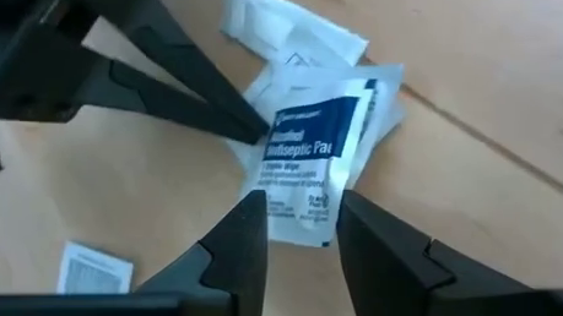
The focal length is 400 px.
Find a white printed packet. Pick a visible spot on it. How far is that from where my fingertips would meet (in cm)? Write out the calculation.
Where the fingertips would meet: at (311, 212), depth: about 10.9 cm
White printed packet: at (301, 169), depth: about 12.1 cm
Ahead = object depth - fingertip depth = 12.1 - 10.9 = 1.2 cm
Right of the fingertips: about -0.2 cm
Down from the fingertips: about -1.1 cm
Straight-line distance = sqrt(ahead^2 + right^2 + down^2) = sqrt(1.2^2 + (-0.2)^2 + (-1.1)^2) = 1.6 cm
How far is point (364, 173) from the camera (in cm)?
12.4
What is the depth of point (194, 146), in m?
0.157
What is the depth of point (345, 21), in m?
0.136
